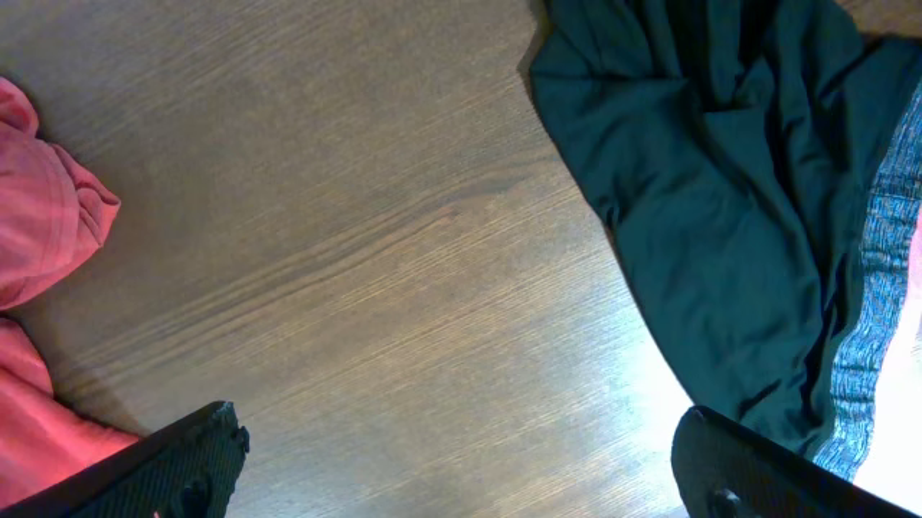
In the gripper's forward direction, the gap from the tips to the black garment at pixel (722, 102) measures 0.26 metres.
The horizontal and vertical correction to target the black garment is 0.18 metres right and 0.04 metres up.
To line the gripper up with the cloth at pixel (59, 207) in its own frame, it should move 0.29 metres left and 0.04 metres down.
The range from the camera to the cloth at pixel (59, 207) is 0.34 metres.
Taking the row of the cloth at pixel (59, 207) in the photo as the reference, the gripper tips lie below it.
